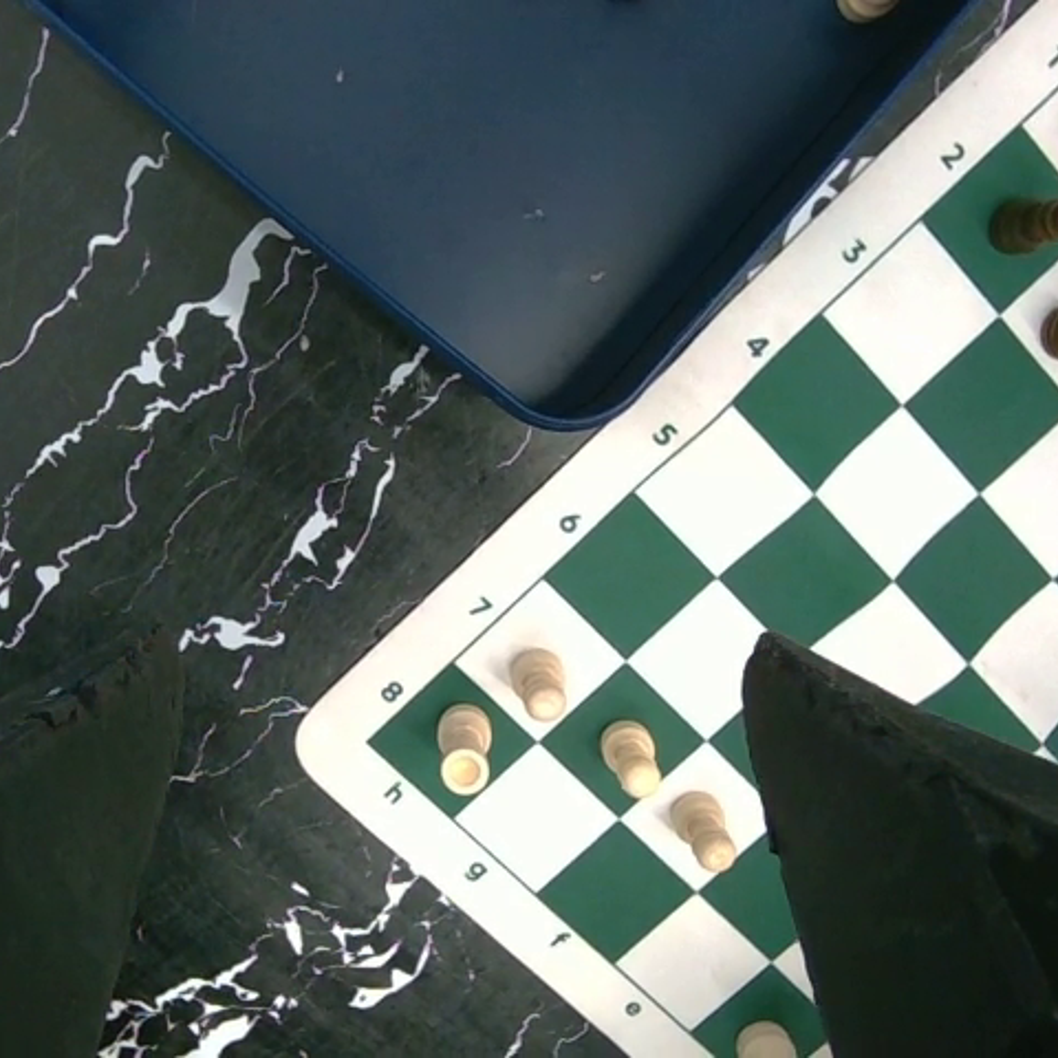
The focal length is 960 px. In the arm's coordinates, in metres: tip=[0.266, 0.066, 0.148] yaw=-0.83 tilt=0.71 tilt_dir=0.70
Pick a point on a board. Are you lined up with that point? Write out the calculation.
Board: at (871, 486)
Going straight down, the gripper lands at: (447, 520)
Error right in the image ≈ 0.125 m
Error up in the image ≈ 0.011 m
Image right, in the arm's axes = (cos(yaw), sin(yaw)) = (cos(-0.83), sin(-0.83)) = (0.675, -0.738)
Image up, in the arm's axes = (-sin(yaw), cos(yaw)) = (0.738, 0.675)
Move = error right * image right + error up * image up = 0.125 * (0.675, -0.738) + 0.011 * (0.738, 0.675) = (0.092, -0.085) m
New position = tip + move = (0.266, 0.066) + (0.092, -0.085) = (0.358, -0.019) m
Distance to move = sqrt(0.092^2 + (-0.085)^2) = 0.125 m
Lined up (within 0.02 m)? 0.125 >= 0.02, so no
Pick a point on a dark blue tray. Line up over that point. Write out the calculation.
Dark blue tray: at (541, 159)
Going straight down, the gripper lands at: (447, 520)
Error right in the image ≈ 0.025 m
Error up in the image ≈ 0.100 m
Image right, in the arm's axes = (cos(yaw), sin(yaw)) = (cos(-0.83), sin(-0.83)) = (0.675, -0.738)
Image up, in the arm's axes = (-sin(yaw), cos(yaw)) = (0.738, 0.675)
Move = error right * image right + error up * image up = 0.025 * (0.675, -0.738) + 0.100 * (0.738, 0.675) = (0.091, 0.049) m
New position = tip + move = (0.266, 0.066) + (0.091, 0.049) = (0.357, 0.115) m
Distance to move = sqrt(0.091^2 + 0.049^2) = 0.103 m
Lined up before moving (within 0.02 m)? 0.103 >= 0.02, so no
